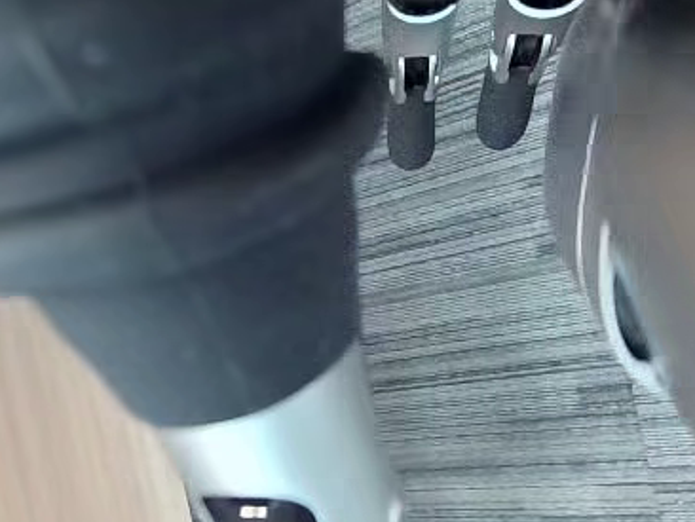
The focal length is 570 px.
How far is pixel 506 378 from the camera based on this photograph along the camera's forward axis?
59.8cm

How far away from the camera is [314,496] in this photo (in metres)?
0.051

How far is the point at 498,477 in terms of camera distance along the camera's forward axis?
0.607 m

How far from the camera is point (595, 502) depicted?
22.46 inches

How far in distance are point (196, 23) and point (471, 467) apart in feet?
2.111

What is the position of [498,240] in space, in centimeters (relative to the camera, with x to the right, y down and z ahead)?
(15.3, -2.0, 59.5)

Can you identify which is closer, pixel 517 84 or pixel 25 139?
pixel 25 139

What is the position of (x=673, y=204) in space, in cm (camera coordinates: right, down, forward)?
(3.3, -0.6, 6.0)

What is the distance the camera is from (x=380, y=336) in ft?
2.136

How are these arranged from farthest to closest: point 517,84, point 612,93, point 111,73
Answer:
point 517,84 → point 612,93 → point 111,73

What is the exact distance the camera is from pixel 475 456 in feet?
2.020

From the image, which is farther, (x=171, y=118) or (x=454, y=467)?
(x=454, y=467)

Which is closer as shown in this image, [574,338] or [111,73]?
[111,73]

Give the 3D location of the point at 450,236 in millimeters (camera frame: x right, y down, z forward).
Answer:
(108, -25, 613)

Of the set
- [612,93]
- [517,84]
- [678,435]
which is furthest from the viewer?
[678,435]

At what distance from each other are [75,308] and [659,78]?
59mm

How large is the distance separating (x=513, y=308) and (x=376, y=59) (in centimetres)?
56.7

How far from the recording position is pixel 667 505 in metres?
0.546

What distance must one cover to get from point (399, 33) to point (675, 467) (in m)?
0.562

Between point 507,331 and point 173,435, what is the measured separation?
22.69 inches

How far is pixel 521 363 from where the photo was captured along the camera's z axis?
59.2 cm

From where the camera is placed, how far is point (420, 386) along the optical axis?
636 mm

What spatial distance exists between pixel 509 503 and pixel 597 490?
0.289 ft
